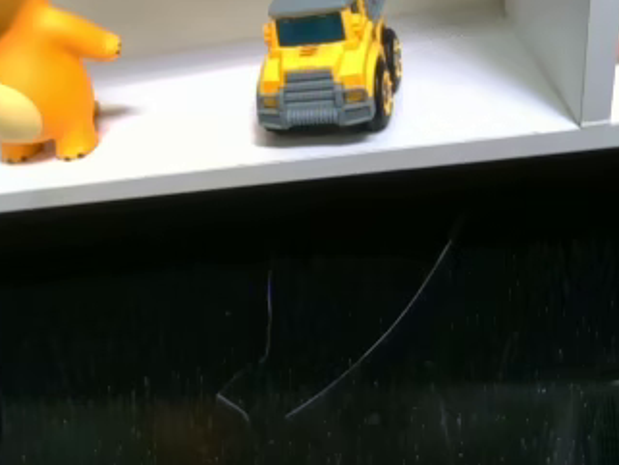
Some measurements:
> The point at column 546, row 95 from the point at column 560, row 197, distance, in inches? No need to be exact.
4 inches
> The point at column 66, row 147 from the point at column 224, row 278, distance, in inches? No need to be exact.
5 inches
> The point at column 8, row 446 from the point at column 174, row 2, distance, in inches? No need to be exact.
13 inches
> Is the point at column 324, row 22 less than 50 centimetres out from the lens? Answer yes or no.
yes
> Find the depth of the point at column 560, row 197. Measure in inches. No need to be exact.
15 inches
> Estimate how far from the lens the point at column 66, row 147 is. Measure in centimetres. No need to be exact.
34 centimetres
